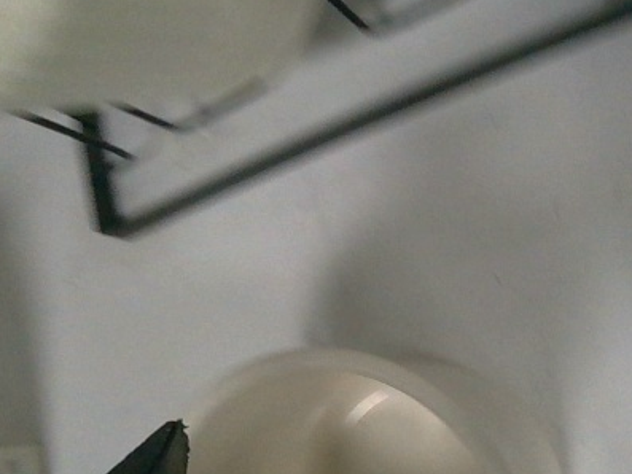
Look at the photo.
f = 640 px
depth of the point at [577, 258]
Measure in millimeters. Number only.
191
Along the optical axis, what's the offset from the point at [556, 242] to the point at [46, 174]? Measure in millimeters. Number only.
108
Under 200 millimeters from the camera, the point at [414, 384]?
Yes.
